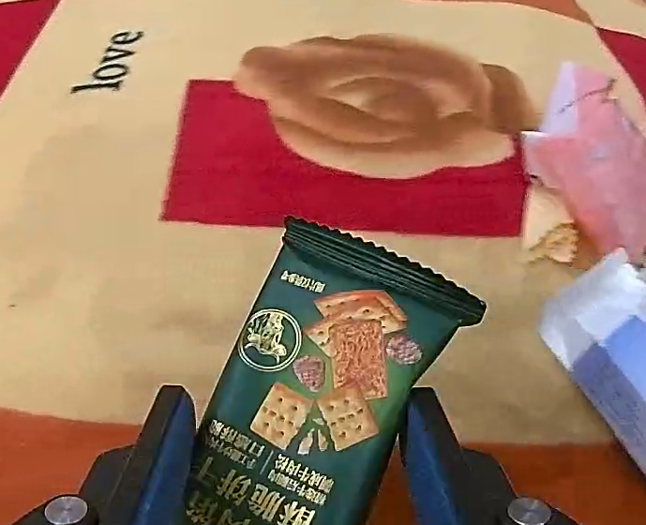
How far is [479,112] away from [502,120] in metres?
0.01

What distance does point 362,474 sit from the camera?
10.9 cm

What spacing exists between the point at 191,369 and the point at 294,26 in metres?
0.20

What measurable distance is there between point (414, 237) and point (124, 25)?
0.20m

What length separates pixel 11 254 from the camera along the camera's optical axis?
19.8 cm

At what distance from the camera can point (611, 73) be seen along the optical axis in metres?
0.29

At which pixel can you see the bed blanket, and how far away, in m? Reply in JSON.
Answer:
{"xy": [5, 263], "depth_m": 0.195}

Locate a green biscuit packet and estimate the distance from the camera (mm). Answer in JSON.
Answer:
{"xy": [323, 442], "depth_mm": 112}

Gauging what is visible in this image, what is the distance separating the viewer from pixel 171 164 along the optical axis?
8.96 inches

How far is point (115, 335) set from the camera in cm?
18.2

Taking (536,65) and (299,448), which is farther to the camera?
(536,65)

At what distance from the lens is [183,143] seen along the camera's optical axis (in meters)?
0.23

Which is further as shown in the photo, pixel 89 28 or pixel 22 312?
pixel 89 28

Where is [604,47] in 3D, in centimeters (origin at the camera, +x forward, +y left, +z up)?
(30.7, -17.3, 13.1)

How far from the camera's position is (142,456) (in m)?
0.09

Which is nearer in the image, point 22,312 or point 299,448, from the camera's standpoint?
point 299,448

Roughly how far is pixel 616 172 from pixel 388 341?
128 mm

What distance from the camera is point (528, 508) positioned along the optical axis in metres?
0.08

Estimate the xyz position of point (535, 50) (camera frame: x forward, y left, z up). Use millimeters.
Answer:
(294, -120, 119)
